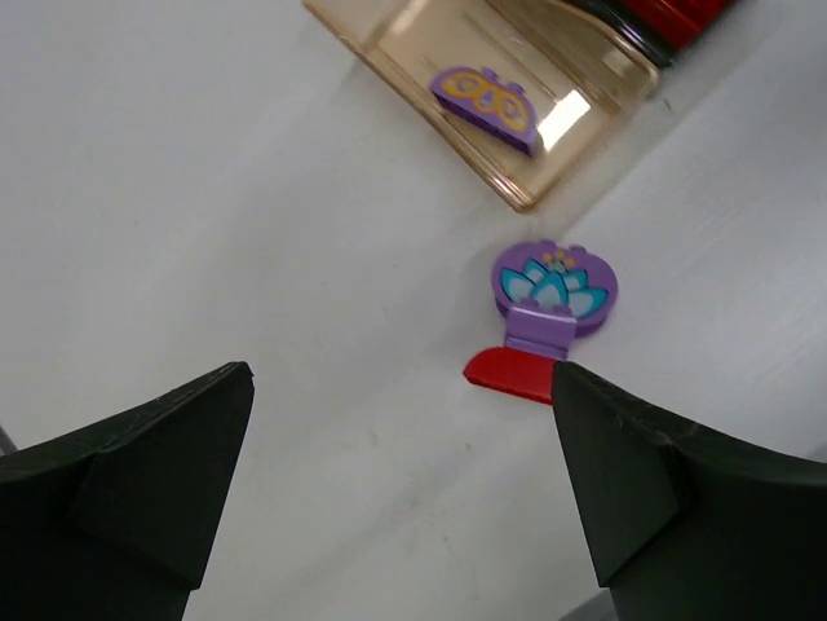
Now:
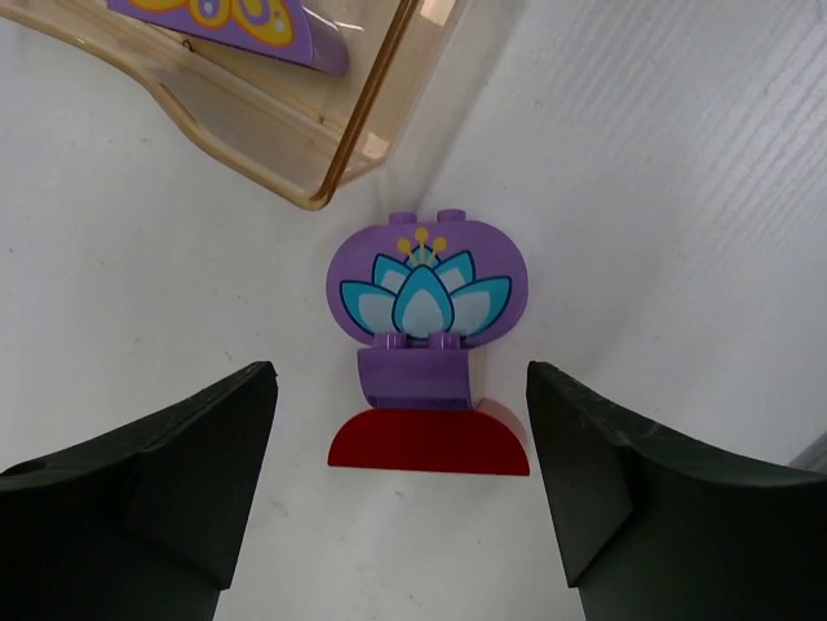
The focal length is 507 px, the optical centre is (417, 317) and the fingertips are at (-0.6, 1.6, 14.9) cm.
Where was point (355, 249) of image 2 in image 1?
[515, 252]
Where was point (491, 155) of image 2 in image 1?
[608, 223]
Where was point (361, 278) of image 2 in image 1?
[515, 269]
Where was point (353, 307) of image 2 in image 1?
[505, 284]
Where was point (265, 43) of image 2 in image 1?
[509, 127]
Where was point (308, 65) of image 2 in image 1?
[526, 144]
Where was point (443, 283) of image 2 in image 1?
[566, 284]
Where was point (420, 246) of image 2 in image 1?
[557, 260]
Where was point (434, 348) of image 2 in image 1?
[557, 316]
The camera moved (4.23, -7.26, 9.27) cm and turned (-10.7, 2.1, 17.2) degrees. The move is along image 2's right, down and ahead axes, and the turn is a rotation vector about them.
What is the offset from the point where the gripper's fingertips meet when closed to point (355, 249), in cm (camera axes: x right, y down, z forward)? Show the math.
Match in image 1: (515, 252)
Lens distortion: small
Corrected for the turn = (515, 252) rotated by (10.7, -2.1, -17.2) degrees = (461, 129)
Parallax in y = 129 - 249 = -120 px
Pixels from centre = 129 - 317 = -188 px
Depth = (focal length × move down - pixels from centre × move ahead) / parallax = (507 × (-7.26) - (-188) × 9.27) / (-120) = (-3680.82 - (-1742.76)) / (-120) = -1938.06 / (-120) = 16.2 cm
Right of the camera = (x - centre x) × depth / focal length = (355 - 417) × 16.2 / 507 = -2.0 cm
Down from the camera = (y - centre y) × depth / focal length = (249 - 317) × 16.2 / 507 = -2.2 cm
From the fingertips = (right, down, depth) - fingertips = (-2.0, -2.2, 16.2) - (-0.6, 1.6, 14.9) = (-1.4, -3.8, 1.3) cm
Would closing now pinch that exact spot? no
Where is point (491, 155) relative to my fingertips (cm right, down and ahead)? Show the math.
Match in image 1: (608, 223)
Lens distortion: small
Corrected for the turn = (608, 223) rotated by (10.7, -2.1, -17.2) degrees = (546, 70)
Parallax in y = 70 - 155 = -85 px
Pixels from centre = 70 - 317 = -247 px
Depth = (focal length × move down - pixels from centre × move ahead) / parallax = (507 × (-7.26) - (-247) × 9.27) / (-85) = (-3680.82 - (-2289.69)) / (-85) = -1391.13 / (-85) = 16.4 cm
Right of the camera = (x - centre x) × depth / focal length = (491 - 417) × 16.4 / 507 = 2.4 cm
Down from the camera = (y - centre y) × depth / focal length = (155 - 317) × 16.4 / 507 = -5.2 cm
From the fingertips = (right, down, depth) - fingertips = (2.4, -5.2, 16.4) - (-0.6, 1.6, 14.9) = (3.0, -6.8, 1.5) cm
Would closing now pinch that exact spot? no
